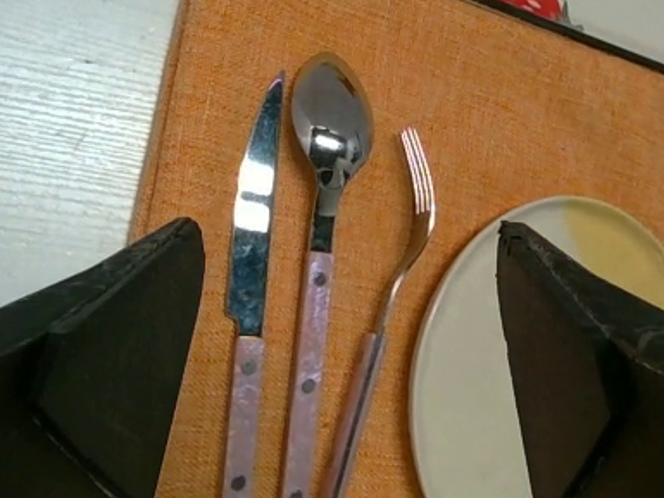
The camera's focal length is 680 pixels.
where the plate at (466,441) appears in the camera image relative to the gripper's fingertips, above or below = below
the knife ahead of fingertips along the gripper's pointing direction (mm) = 84
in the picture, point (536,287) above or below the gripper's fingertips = below
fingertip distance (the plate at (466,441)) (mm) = 220
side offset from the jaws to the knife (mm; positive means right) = -47
